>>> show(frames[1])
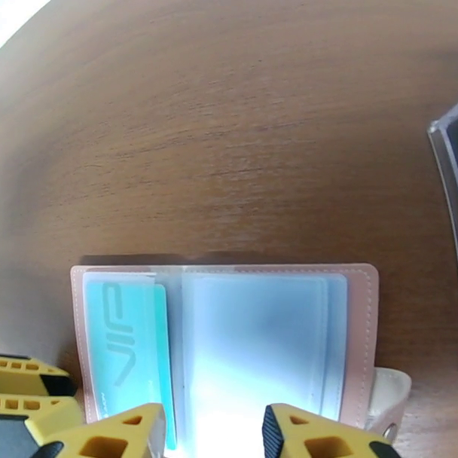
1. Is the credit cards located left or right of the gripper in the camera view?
left
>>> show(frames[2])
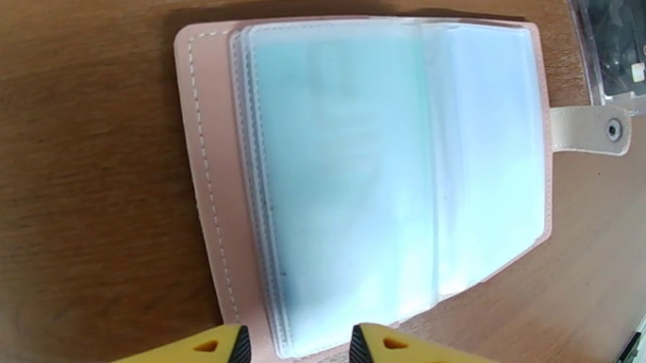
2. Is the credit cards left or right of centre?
right
